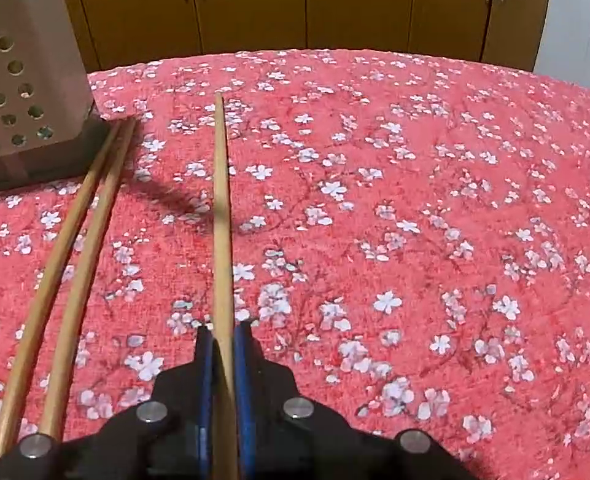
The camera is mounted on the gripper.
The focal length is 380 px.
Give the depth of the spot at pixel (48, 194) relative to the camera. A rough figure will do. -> about 176 millimetres
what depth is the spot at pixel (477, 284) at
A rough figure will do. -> about 149 millimetres
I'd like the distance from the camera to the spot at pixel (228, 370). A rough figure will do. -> about 117 millimetres
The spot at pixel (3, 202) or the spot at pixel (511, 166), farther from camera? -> the spot at pixel (511, 166)
